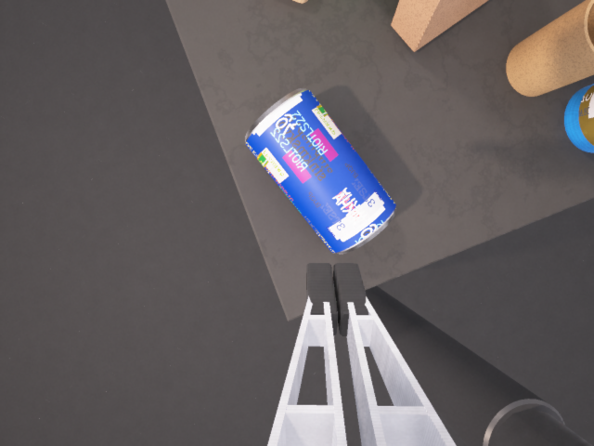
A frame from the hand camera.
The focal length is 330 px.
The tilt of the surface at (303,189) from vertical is 48°.
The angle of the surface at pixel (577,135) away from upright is 0°.
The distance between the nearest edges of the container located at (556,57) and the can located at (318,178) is 17cm.
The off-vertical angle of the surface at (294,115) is 83°.
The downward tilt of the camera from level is 83°.
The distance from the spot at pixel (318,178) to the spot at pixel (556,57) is 22cm.
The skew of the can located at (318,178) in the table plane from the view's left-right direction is 51°.
